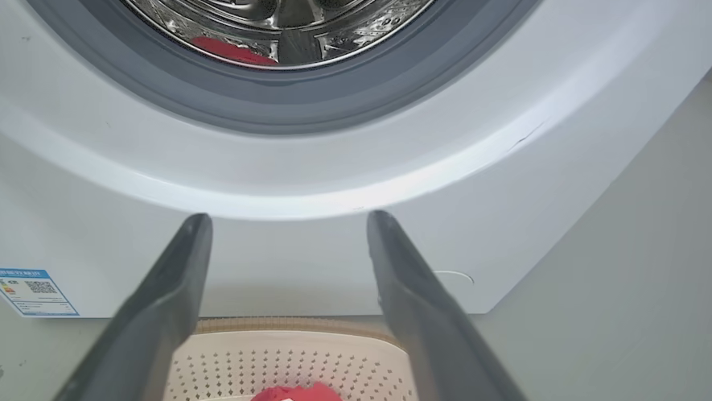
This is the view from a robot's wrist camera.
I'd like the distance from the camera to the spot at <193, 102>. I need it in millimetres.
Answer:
Approximately 275 millimeters
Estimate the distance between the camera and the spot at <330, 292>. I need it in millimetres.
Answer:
Approximately 466 millimeters
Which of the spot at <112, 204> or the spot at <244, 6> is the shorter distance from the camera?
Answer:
The spot at <112, 204>
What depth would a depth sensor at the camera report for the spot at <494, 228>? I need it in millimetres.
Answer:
Approximately 409 millimeters
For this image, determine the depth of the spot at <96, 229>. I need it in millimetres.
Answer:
Approximately 331 millimeters
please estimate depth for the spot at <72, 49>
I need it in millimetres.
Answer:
Approximately 232 millimeters
